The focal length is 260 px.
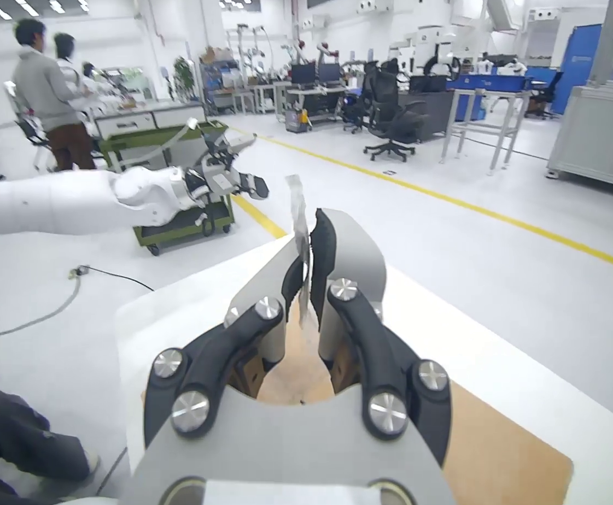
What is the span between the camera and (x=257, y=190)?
0.518 meters

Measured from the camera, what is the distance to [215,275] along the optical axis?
0.650 m

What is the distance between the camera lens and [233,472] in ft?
0.167

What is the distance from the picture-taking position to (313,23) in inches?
230.51

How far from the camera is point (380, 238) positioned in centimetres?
187.3

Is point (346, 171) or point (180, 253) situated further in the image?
point (346, 171)

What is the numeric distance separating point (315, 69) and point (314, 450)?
18.458 feet

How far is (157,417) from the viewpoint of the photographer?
6.3 cm

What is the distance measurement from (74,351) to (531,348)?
6.873 feet

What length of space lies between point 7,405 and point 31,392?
69.4 centimetres

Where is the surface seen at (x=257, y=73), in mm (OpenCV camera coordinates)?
(-1065, -3761, 5217)

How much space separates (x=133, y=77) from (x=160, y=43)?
39.58 inches

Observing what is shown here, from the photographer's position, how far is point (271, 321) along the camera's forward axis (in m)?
0.082

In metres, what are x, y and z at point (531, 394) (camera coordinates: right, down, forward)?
(0.333, 0.213, 0.386)

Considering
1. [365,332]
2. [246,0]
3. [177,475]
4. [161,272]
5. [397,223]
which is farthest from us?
[246,0]

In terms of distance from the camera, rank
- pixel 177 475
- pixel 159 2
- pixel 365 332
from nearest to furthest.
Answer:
pixel 177 475 < pixel 365 332 < pixel 159 2

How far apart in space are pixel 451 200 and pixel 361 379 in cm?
258.8

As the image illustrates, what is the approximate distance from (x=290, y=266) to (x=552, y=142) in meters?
5.129

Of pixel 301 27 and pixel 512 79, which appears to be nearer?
pixel 512 79

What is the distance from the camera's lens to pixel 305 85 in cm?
462.7

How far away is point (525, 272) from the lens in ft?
5.017

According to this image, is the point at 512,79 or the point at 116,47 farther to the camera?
the point at 116,47

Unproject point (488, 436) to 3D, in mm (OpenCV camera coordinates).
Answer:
(150, 153, 217)
